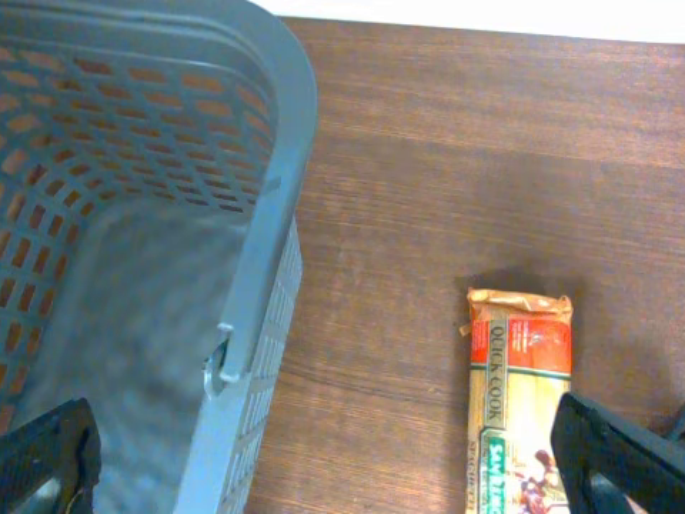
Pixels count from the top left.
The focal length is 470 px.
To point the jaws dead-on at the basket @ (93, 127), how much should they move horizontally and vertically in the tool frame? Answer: Translate 18.0 cm left and 0.6 cm up.
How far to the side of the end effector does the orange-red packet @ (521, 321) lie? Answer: Close to 17.2 cm right.
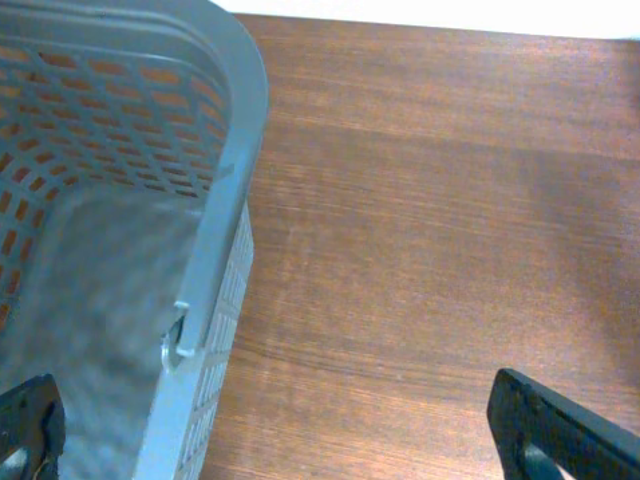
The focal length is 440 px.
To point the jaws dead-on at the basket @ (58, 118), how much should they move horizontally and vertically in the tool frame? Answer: Translate 17.9 cm left and 0.8 cm up.
